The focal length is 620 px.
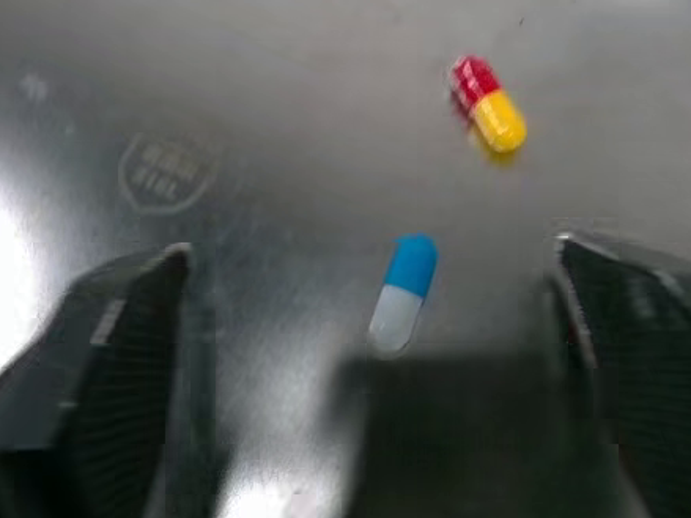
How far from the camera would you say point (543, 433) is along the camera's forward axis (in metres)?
0.103

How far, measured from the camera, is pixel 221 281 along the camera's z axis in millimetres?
114

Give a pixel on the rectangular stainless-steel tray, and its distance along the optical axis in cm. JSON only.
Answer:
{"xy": [126, 27], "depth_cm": 13.7}

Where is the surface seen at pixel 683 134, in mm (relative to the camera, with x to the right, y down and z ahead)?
(66, -25, 122)

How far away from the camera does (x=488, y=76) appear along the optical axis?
0.401 ft

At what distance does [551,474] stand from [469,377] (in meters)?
0.019

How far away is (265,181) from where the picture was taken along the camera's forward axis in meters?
0.121

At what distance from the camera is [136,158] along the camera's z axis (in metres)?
0.124

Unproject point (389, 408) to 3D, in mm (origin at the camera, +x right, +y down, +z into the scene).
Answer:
(7, 25, 105)

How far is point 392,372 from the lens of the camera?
107 millimetres

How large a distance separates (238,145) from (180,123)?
0.047ft

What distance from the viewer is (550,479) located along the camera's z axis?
100mm

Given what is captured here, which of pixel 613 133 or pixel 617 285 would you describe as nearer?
pixel 617 285

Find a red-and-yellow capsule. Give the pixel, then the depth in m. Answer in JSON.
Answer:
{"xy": [490, 103], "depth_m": 0.120}

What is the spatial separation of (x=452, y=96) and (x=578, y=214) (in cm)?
3.5

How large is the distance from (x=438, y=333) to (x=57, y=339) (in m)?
0.064

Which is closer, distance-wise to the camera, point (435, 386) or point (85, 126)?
point (435, 386)

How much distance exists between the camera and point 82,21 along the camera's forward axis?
0.455 feet
